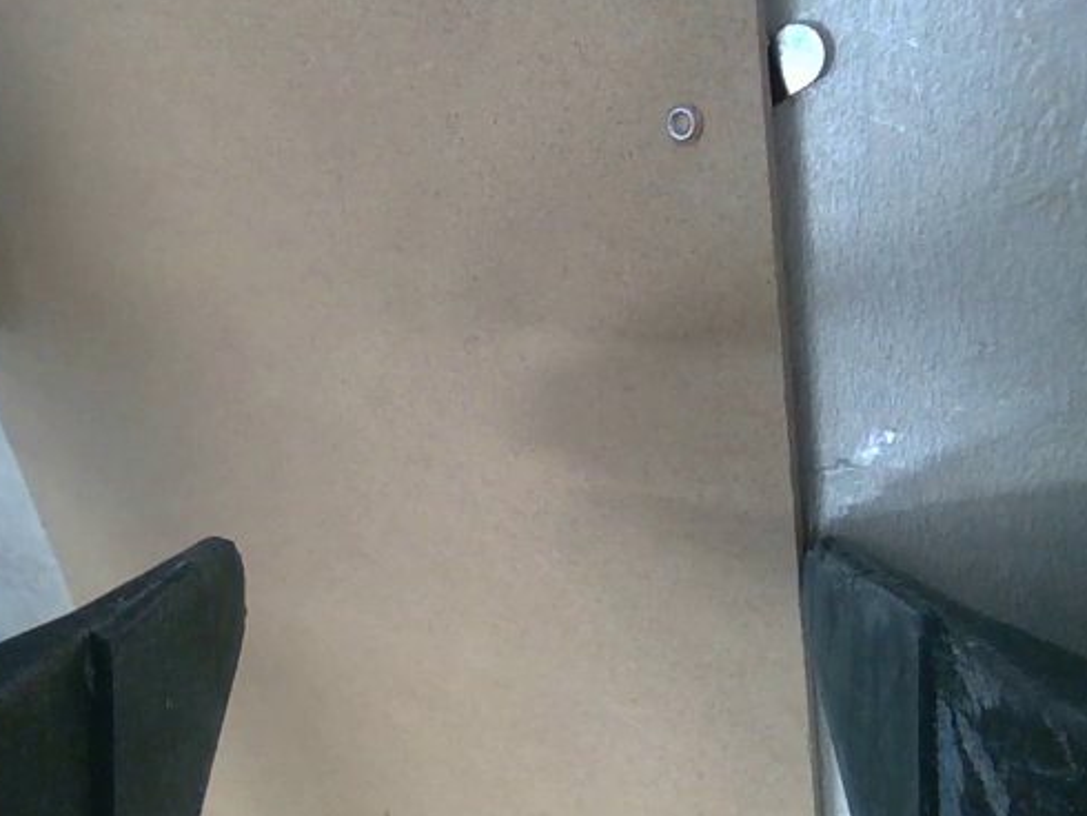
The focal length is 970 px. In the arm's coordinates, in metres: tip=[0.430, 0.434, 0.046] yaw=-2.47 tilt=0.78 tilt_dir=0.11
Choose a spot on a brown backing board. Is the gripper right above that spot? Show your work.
Brown backing board: pixel (362, 278)
Spot straight below the gripper: (620, 491)
Error right in the picture ≈ -0.061 m
Error up in the picture ≈ 0.027 m
Picture right, in the arm's axes = (cos(yaw), sin(yaw)) = (cos(-2.47), sin(-2.47)) = (-0.783, -0.622)
Picture up, in the arm's axes = (-sin(yaw), cos(yaw)) = (0.622, -0.783)
Move = error right × picture right + error up × picture up = -0.061 × (-0.783, -0.622) + 0.027 × (0.622, -0.783) = (0.065, 0.017) m
New position = tip + move = (0.430, 0.434) + (0.065, 0.017) = (0.495, 0.451) m
Length of the move = √(0.065² + 0.017²) = 0.067 m
Lined up (within 0.02 m)? 0.067 ≥ 0.02, so no
